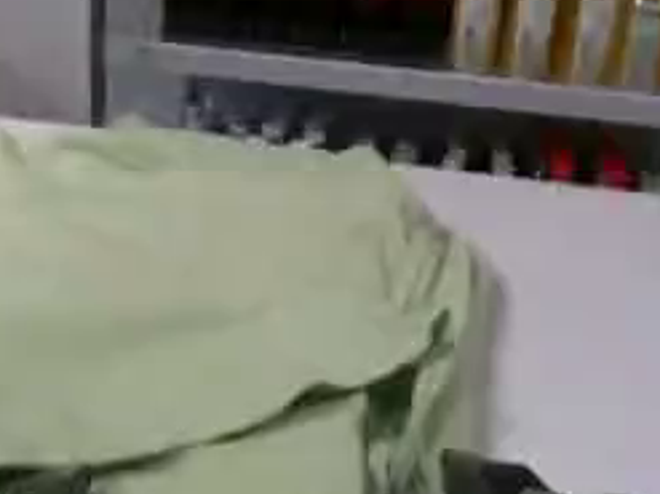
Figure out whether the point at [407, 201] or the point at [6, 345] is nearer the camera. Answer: The point at [6, 345]
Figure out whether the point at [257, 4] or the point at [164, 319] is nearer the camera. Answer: The point at [164, 319]
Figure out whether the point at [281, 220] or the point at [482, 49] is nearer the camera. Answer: The point at [281, 220]
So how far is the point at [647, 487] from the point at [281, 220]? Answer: Roughly 22.9cm
